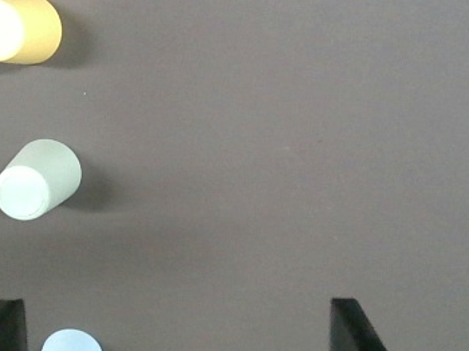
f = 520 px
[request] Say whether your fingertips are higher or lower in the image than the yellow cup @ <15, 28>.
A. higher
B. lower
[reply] B
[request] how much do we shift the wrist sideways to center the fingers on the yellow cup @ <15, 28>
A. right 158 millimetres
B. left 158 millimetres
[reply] B
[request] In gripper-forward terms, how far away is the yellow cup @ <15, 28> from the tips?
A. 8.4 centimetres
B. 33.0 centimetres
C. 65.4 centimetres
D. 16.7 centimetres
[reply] B
